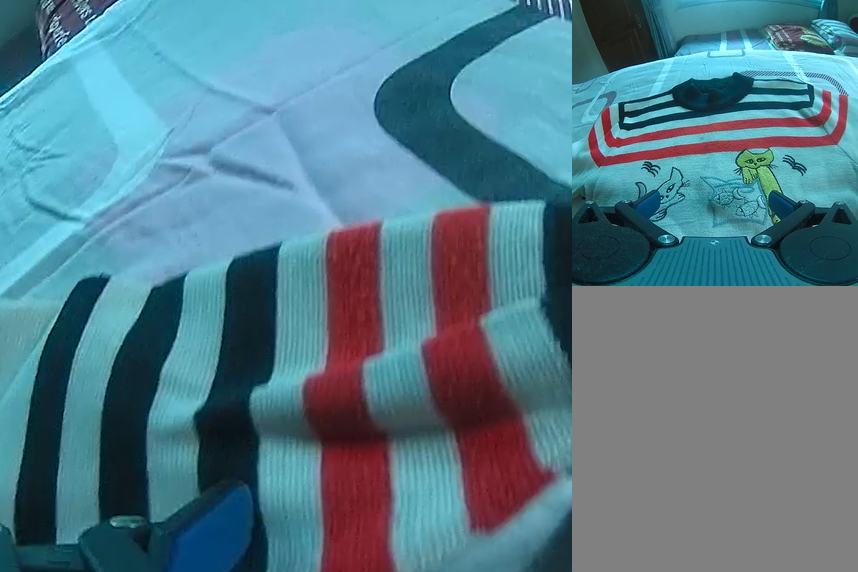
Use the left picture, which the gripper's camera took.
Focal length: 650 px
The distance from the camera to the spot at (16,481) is 0.194 m.
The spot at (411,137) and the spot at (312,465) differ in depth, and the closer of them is the spot at (312,465).
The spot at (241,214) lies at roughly 0.252 m from the camera.
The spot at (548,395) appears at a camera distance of 0.143 m.
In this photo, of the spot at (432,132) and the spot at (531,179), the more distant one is the spot at (432,132).
